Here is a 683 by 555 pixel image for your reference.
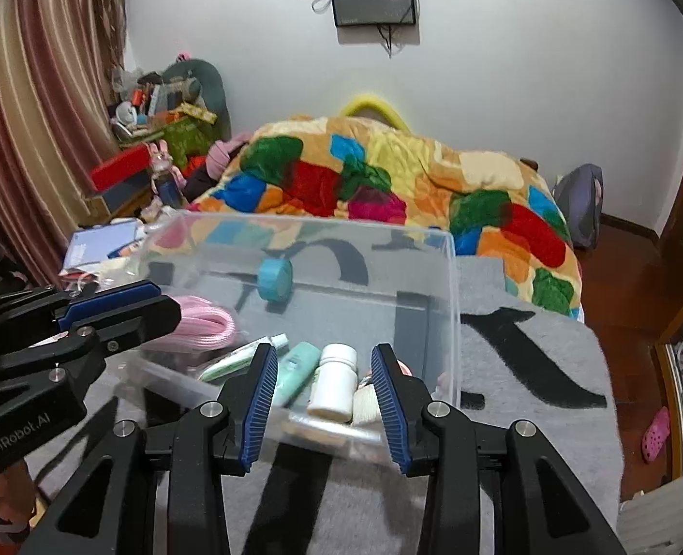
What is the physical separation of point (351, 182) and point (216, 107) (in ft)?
4.188

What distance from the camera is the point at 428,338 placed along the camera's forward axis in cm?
23.3

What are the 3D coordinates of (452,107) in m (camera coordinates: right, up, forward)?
(0.597, 0.884, 1.302)

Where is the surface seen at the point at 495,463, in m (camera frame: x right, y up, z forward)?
(0.044, -0.051, 0.063)

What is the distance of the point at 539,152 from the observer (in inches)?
51.06

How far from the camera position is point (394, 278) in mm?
256

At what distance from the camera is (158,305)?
0.376ft

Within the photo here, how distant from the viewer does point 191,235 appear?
0.895 ft

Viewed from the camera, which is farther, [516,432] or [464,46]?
[464,46]

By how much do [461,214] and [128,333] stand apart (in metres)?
0.662

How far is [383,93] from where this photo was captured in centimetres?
134.8

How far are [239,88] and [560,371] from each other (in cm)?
190.1

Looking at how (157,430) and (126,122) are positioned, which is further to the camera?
(126,122)

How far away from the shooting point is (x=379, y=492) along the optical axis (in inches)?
5.83

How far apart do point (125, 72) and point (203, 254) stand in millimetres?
2058

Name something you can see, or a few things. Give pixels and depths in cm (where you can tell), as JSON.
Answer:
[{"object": "white-green tube", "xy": [243, 357]}, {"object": "clear plastic bin", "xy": [448, 307]}, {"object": "blue tape roll", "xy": [274, 279], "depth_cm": 24.3}, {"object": "white pill bottle", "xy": [334, 383], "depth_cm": 17.8}, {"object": "coiled pink cord", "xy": [206, 326]}, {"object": "mint tube", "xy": [296, 371], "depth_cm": 19.7}]

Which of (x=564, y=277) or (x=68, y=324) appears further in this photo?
(x=564, y=277)

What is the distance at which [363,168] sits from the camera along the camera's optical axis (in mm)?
720
